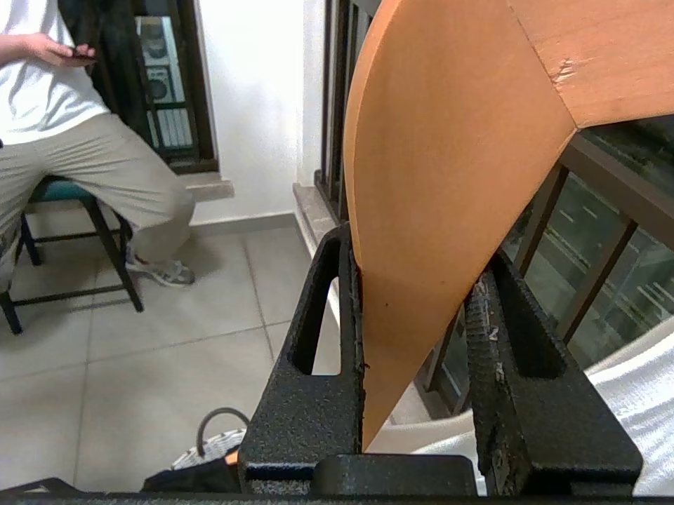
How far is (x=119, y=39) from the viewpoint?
1.684 metres

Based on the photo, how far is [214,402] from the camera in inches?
57.33

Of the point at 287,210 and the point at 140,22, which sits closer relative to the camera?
the point at 140,22

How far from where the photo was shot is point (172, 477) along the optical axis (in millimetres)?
962

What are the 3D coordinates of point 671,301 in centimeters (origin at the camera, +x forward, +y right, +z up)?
(46.8, 36.5, -5.3)

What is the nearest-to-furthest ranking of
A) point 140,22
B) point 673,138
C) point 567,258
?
1. point 673,138
2. point 567,258
3. point 140,22

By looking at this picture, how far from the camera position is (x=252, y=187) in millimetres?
2059

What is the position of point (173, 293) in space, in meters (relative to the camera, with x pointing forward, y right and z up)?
(1.813, -0.618, -0.157)

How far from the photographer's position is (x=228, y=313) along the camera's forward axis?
1.732 metres

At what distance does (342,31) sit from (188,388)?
1254mm

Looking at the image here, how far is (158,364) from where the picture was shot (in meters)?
1.571

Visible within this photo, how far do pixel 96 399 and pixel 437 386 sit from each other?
105.5 centimetres

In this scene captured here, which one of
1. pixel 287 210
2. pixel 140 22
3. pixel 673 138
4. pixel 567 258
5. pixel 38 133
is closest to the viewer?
pixel 673 138

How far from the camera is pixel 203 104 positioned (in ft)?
5.942

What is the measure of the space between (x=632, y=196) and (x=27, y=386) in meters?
1.730

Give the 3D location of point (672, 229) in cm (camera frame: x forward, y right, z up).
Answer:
(41.2, 32.1, 2.2)

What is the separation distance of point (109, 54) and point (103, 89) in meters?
0.126

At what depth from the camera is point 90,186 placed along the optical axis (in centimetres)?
138.4

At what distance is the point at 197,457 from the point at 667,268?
0.970 m

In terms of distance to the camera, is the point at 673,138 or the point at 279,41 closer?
the point at 673,138

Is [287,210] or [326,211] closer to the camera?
[326,211]

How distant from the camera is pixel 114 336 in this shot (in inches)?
65.43

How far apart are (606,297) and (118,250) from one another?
4.965 ft
